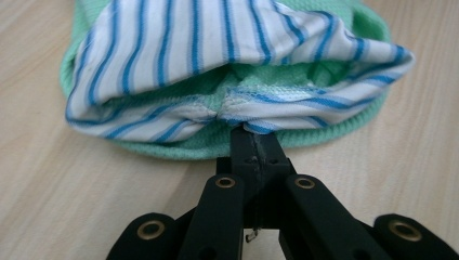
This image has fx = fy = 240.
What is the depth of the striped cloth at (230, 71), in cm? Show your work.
Physical size ≈ 14.0 cm
Edges: (74, 71), (405, 71)
Apparent size = 405 - 74 = 331 px
Depth = focal length × physical size / apparent size = 240 × 14.0 / 331 = 10.2 cm
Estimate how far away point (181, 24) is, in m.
0.10
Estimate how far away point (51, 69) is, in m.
0.13
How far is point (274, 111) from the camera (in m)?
0.09
